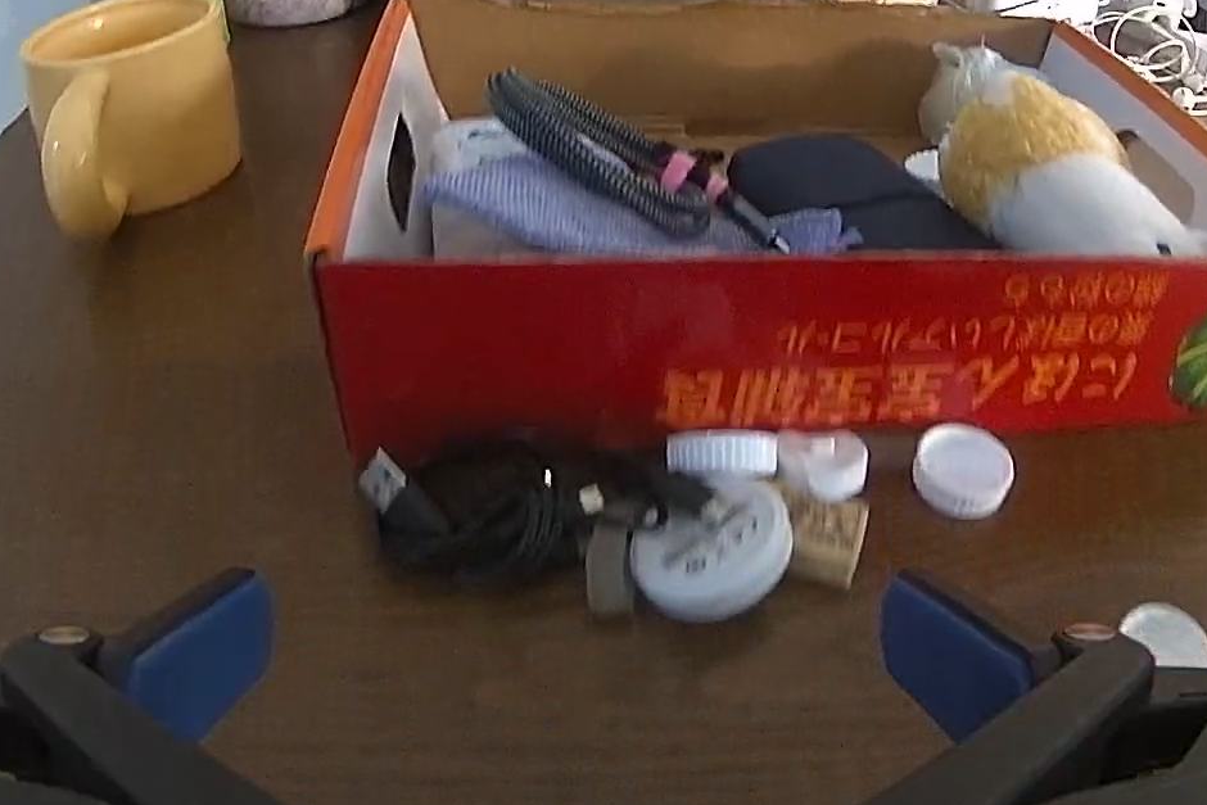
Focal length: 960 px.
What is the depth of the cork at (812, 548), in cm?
24.6
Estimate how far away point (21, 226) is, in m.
0.386
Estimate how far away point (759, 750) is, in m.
0.200
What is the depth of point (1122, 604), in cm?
22.9
